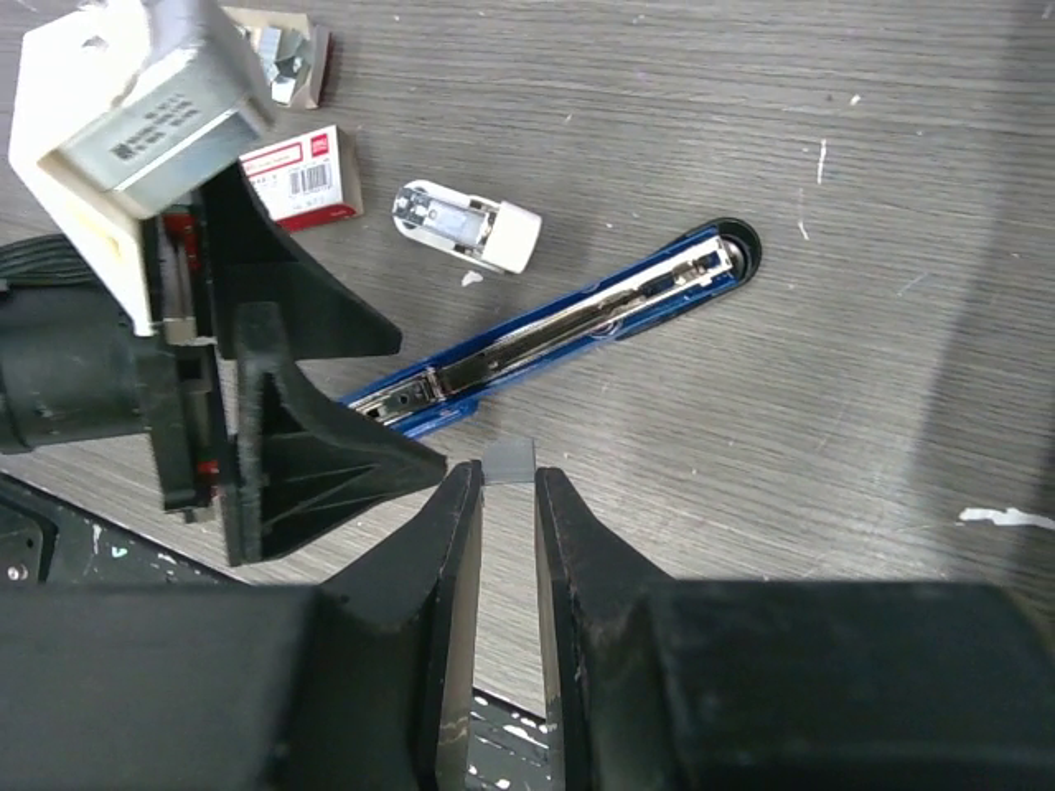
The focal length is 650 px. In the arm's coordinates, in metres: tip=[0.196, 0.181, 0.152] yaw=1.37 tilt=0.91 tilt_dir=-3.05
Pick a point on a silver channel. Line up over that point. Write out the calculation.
Silver channel: at (599, 313)
Where the gripper would land: (512, 479)
Error right in the picture ≈ -0.006 m (as if seen from straight overhead; perspective puts the point's pixel right of the landing spot)
Error up in the picture ≈ 0.052 m
Picture right, in the arm's axes = (cos(yaw), sin(yaw)) = (cos(1.37), sin(1.37)) = (0.199, 0.980)
Picture up, in the arm's axes = (-sin(yaw), cos(yaw)) = (-0.980, 0.199)
Move = error right × picture right + error up × picture up = -0.006 × (0.199, 0.980) + 0.052 × (-0.980, 0.199) = (-0.052, 0.004) m
Target = tip + move = (0.196, 0.181) + (-0.052, 0.004) = (0.144, 0.185) m
Length of the move = √((-0.052)² + 0.004²) = 0.052 m
Lined up before the move (within 0.02 m)? 0.052 ≥ 0.02, so no
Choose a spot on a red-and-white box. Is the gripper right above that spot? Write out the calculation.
Red-and-white box: at (305, 177)
Where the gripper would land: (512, 479)
Error right in the picture ≈ -0.151 m
Error up in the picture ≈ 0.123 m
Picture right, in the arm's axes = (cos(yaw), sin(yaw)) = (cos(1.37), sin(1.37)) = (0.199, 0.980)
Picture up, in the arm's axes = (-sin(yaw), cos(yaw)) = (-0.980, 0.199)
Move = error right × picture right + error up × picture up = -0.151 × (0.199, 0.980) + 0.123 × (-0.980, 0.199) = (-0.151, -0.124) m
Target = tip + move = (0.196, 0.181) + (-0.151, -0.124) = (0.045, 0.057) m
Length of the move = √((-0.151)² + (-0.124)²) = 0.195 m
Lined up (within 0.02 m)? 0.195 ≥ 0.02, so no
